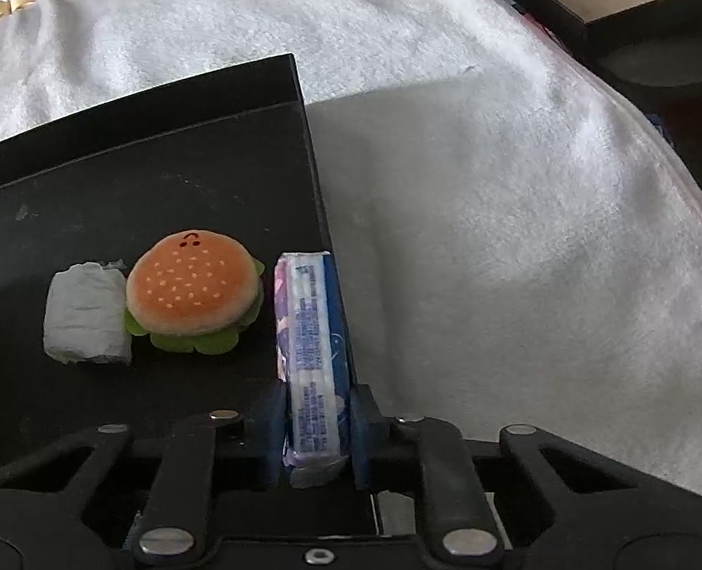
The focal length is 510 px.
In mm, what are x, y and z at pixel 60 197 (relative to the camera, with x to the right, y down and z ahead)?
(-169, -50, 263)

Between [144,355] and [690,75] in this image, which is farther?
[690,75]

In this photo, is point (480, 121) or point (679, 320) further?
point (480, 121)

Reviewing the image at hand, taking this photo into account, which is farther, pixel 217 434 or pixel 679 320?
pixel 679 320

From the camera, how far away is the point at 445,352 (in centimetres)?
19.2

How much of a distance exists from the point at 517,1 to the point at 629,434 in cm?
29.6

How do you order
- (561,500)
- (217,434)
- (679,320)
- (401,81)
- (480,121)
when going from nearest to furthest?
(561,500) < (217,434) < (679,320) < (480,121) < (401,81)

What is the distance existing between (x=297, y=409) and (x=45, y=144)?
247 mm

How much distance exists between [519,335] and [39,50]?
463mm

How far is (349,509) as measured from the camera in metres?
0.16

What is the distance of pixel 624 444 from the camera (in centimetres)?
16.7

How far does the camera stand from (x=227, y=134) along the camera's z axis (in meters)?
0.27

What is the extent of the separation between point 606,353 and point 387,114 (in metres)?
0.17

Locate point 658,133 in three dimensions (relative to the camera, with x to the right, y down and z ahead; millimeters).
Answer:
(162, -77, 227)

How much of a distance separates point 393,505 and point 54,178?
263 millimetres

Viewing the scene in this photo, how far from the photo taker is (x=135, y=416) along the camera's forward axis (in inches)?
7.75

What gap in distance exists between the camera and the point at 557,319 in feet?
0.63

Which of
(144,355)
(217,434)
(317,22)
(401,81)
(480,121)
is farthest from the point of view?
(317,22)

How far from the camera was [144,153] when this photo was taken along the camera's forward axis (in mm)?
270

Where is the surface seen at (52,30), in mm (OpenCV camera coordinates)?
(-282, -243, 388)

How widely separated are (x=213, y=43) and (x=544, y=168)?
0.24 meters

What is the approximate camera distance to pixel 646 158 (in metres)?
0.22

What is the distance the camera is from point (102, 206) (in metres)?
0.26
